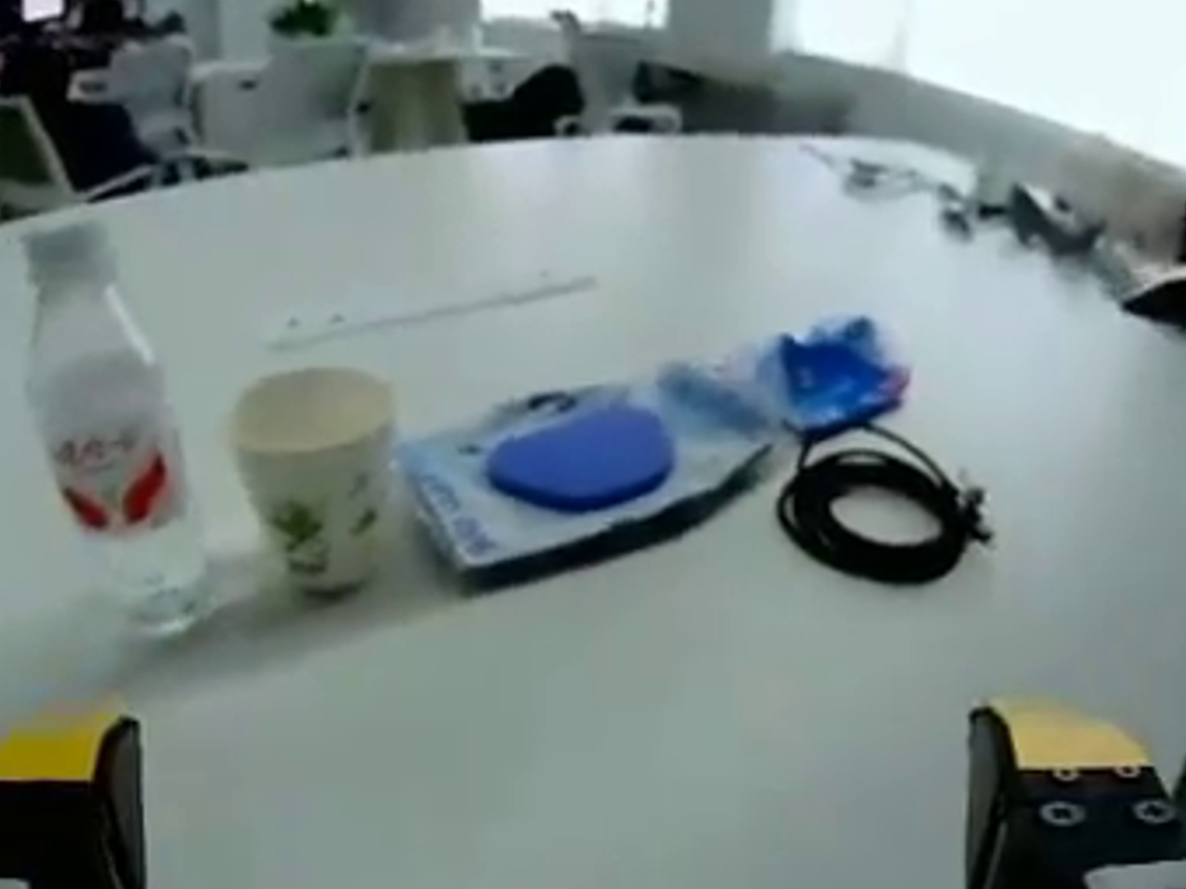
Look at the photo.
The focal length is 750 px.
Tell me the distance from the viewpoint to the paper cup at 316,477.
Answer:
27.8 centimetres
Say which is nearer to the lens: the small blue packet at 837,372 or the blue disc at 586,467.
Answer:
the blue disc
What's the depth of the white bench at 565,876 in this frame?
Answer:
20.7 centimetres
